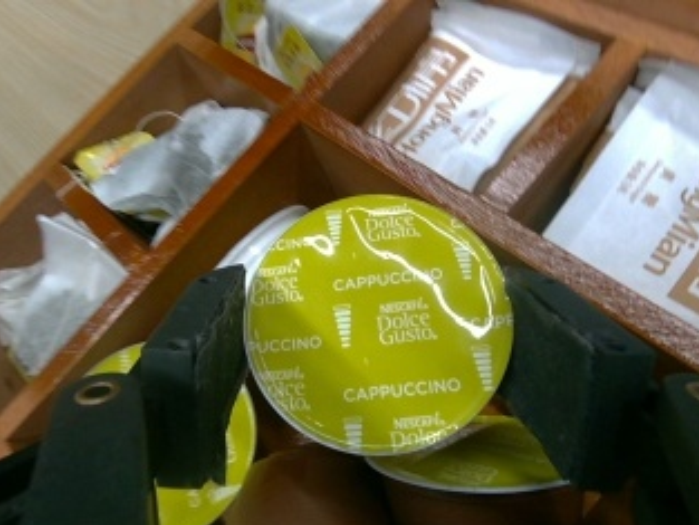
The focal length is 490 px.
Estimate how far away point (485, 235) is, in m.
0.112
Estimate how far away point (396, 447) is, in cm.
7.6
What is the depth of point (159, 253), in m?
0.136
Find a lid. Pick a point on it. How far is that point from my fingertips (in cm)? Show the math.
Where the fingertips would meet: at (365, 296), depth: about 11.2 cm
Lid: at (378, 309), depth: about 8.1 cm
Ahead = object depth - fingertip depth = 8.1 - 11.2 = -3.1 cm
Right of the fingertips: about 0.0 cm
Down from the fingertips: about 0.0 cm
Straight-line distance = sqrt(ahead^2 + right^2 + down^2) = sqrt((-3.1)^2 + 0.0^2 + 0.0^2) = 3.1 cm
